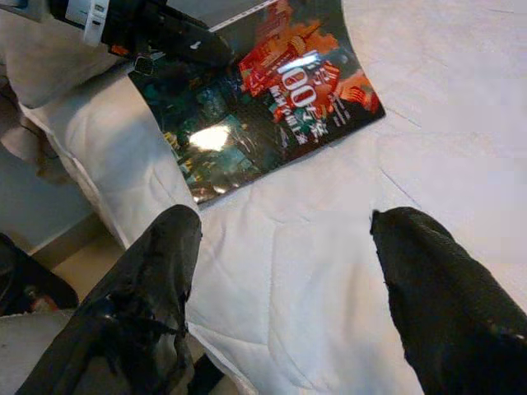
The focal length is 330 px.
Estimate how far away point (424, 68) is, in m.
0.341
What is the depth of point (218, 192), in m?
0.287
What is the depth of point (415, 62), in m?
0.348
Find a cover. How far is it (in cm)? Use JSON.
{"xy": [295, 90], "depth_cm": 30.8}
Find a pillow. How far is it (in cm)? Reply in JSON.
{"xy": [48, 59], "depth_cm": 34.1}
